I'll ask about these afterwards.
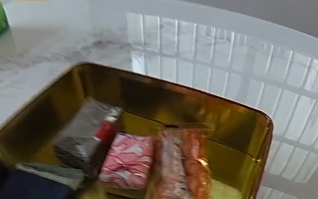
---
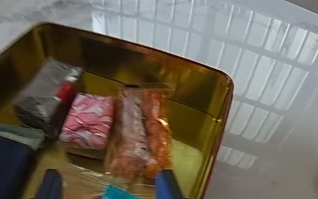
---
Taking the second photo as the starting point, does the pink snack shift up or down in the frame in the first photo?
Down.
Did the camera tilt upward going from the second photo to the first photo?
Yes.
